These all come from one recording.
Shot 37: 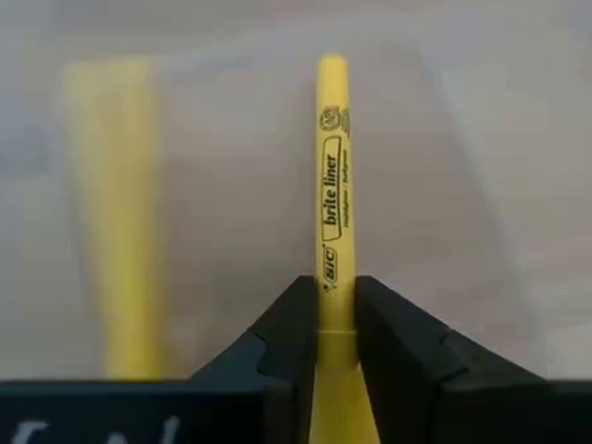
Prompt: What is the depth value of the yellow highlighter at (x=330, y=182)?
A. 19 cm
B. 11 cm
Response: B

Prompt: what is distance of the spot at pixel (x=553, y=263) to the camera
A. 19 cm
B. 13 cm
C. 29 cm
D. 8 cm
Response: B

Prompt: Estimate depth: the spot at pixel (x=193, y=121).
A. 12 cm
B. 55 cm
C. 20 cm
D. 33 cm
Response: A

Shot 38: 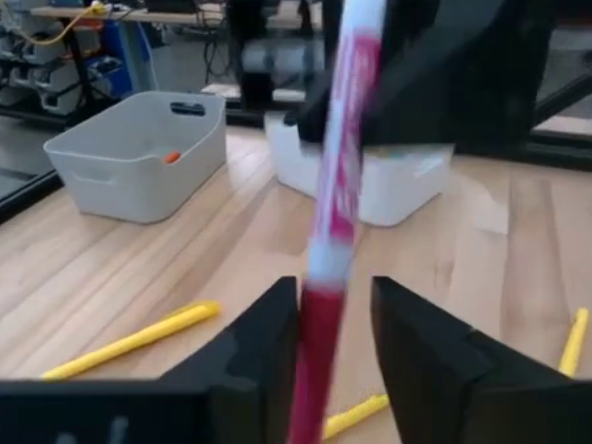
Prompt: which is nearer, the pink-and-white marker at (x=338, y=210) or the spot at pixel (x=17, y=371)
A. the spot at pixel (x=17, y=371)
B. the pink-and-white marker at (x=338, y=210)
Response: B

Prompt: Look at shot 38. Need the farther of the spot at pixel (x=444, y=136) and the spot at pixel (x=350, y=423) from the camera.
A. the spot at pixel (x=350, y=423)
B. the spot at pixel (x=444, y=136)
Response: A

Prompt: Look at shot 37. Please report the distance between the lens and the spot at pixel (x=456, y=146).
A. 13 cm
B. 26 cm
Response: A

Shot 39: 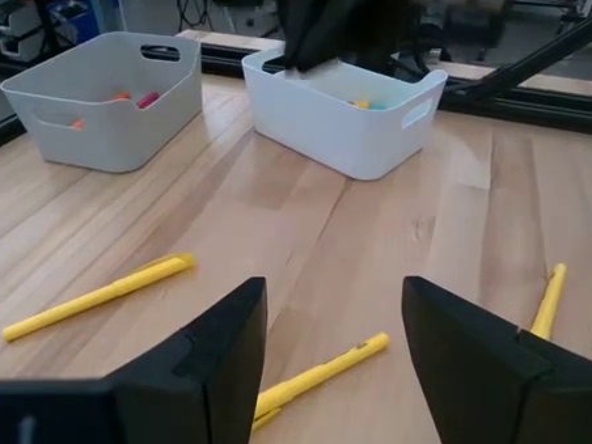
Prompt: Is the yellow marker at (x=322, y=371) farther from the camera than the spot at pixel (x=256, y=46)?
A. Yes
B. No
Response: B

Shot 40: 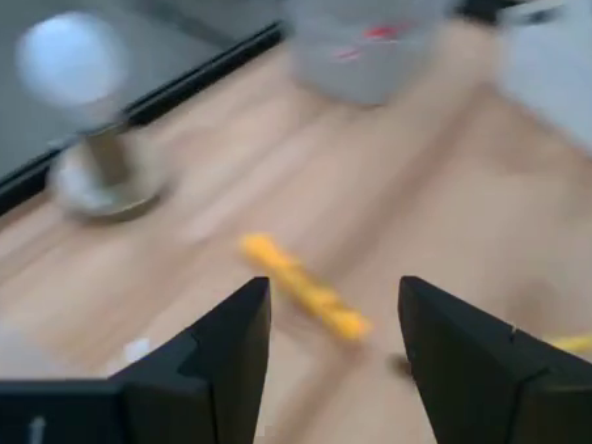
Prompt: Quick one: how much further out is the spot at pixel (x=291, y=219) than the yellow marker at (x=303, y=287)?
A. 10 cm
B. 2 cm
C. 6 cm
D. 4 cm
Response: C

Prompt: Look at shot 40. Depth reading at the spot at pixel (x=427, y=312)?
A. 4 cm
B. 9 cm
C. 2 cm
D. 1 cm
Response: B

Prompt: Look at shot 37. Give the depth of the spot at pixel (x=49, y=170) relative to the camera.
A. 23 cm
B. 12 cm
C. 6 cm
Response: B

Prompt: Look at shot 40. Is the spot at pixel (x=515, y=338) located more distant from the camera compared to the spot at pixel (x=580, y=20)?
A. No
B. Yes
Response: A

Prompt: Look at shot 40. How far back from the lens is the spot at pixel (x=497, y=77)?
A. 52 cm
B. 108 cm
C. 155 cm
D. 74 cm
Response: A

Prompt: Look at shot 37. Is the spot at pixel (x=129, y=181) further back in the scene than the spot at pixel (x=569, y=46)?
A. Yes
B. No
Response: B

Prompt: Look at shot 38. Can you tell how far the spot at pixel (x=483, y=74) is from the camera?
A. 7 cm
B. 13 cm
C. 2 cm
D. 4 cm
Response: B

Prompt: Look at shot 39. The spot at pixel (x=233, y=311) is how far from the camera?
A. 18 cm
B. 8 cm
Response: B

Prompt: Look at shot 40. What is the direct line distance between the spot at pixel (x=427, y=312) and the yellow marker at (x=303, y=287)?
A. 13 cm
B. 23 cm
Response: B

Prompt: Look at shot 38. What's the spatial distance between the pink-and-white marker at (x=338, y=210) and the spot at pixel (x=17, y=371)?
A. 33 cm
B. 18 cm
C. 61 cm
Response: A

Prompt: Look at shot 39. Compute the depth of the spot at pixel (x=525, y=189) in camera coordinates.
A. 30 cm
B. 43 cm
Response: B

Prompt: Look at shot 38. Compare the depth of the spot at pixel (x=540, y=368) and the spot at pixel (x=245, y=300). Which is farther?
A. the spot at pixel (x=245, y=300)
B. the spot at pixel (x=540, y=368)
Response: A

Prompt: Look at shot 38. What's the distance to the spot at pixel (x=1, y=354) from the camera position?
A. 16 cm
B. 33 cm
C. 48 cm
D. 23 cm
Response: B

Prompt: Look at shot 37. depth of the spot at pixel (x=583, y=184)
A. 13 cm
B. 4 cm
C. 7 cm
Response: A

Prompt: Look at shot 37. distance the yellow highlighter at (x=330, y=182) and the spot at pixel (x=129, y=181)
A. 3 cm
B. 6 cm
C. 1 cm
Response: B

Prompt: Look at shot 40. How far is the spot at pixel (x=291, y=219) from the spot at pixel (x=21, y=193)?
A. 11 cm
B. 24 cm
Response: B

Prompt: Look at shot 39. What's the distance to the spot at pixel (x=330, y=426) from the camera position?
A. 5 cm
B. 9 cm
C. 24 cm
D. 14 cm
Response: C

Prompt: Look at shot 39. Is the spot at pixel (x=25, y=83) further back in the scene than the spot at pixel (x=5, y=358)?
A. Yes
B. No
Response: A

